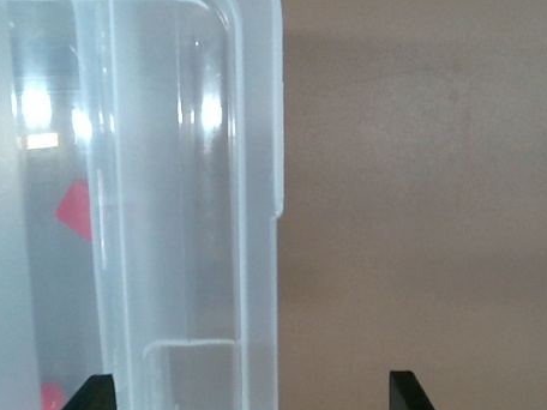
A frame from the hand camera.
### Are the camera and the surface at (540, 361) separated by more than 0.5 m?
no

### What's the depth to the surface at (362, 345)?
I'd say 36.5 cm.

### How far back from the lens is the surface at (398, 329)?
The depth is 36.2 cm.

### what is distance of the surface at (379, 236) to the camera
35.4 cm.

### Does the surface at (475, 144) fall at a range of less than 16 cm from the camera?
no

